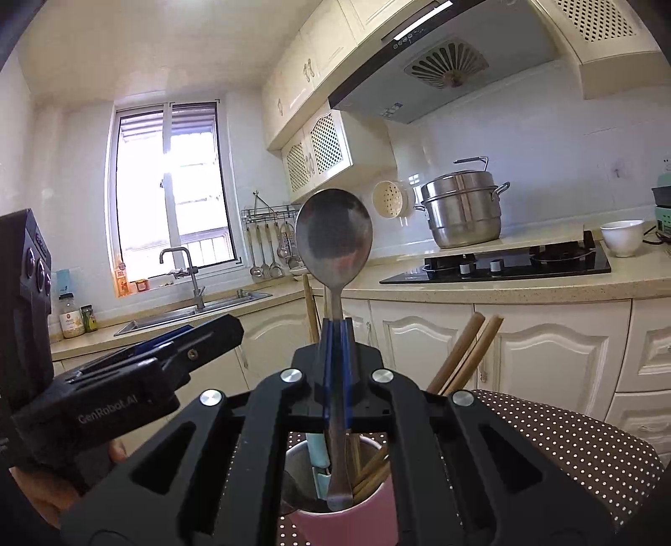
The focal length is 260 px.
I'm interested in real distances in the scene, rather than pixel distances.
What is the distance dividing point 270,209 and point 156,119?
1.223 metres

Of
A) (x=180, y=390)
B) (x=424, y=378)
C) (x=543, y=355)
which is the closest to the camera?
(x=543, y=355)

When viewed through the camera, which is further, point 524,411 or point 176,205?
point 176,205

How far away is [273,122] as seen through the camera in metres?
1.587

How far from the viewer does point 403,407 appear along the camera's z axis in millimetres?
63

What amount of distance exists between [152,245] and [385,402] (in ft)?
5.941

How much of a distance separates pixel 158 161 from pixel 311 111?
1.135 m

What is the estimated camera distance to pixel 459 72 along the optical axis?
0.725m

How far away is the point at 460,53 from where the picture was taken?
630 mm

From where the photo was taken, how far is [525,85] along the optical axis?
0.659 m

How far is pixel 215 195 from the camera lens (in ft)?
5.435

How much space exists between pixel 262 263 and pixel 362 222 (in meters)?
1.648

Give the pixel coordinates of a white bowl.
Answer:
(621, 237)

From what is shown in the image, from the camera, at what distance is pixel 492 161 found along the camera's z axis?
3.024ft

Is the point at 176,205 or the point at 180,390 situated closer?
the point at 180,390

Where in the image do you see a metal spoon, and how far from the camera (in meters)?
[334,237], 0.125 meters

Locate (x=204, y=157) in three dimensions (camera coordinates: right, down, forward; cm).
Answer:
(-97.2, -74.6, 161.5)

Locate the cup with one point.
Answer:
(348,525)

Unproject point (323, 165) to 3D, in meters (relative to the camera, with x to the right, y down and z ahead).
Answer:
(-0.076, -0.537, 1.416)

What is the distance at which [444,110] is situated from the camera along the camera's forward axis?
1033 millimetres

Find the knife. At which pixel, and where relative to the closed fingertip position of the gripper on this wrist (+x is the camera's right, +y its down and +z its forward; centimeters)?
(317, 454), offset (-1.5, 9.7, 1.1)
